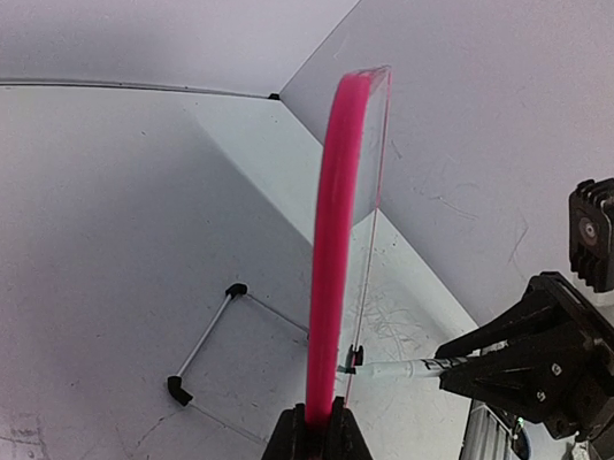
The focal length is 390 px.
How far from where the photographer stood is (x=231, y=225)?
486 millimetres

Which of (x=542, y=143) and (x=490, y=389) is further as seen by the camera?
(x=542, y=143)

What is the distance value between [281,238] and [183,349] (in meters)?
0.24

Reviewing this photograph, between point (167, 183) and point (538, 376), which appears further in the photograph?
point (167, 183)

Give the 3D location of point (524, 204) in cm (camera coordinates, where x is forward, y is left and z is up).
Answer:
(72.7, -45.2, 5.3)

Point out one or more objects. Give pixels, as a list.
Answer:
- thin wire bracket [204, 345]

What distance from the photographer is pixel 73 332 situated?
0.862ft

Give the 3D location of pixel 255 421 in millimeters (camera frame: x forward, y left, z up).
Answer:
(319, 46, -170)

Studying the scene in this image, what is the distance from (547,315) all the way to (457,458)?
0.37 m

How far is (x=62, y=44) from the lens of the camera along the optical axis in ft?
1.36

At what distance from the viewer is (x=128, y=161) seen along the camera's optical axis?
0.43m

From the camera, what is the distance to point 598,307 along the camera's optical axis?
18.6 cm

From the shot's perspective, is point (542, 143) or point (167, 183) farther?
point (542, 143)

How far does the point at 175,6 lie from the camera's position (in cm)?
50.6

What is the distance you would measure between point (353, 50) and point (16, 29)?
27.52 inches

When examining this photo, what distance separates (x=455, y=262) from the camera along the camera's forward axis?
2.659 feet

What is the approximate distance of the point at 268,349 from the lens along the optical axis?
0.39 meters

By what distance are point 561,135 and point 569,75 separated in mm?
128
